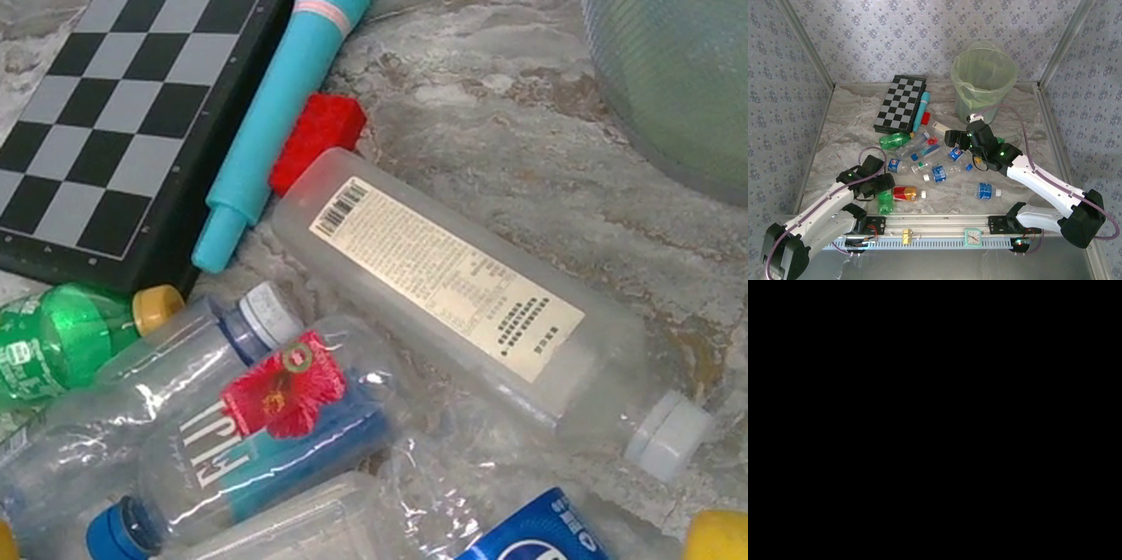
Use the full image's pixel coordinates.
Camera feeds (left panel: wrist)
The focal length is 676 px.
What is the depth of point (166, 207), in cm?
37.4
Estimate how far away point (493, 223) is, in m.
0.340
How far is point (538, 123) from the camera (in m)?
0.354
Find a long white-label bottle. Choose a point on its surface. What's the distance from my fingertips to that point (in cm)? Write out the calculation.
Where the fingertips would meet: pixel (352, 550), depth ≈ 9.3 cm
Long white-label bottle: pixel (482, 286), depth ≈ 26.4 cm
Forward = object depth - fingertip depth = 26.4 - 9.3 = 17.1 cm
Right of the fingertips ≈ 5.2 cm
Down from the fingertips ≈ -3.9 cm
Distance = sqrt(forward^2 + right^2 + down^2) = sqrt(17.1^2 + 5.2^2 + (-3.9)^2) = 18.3 cm
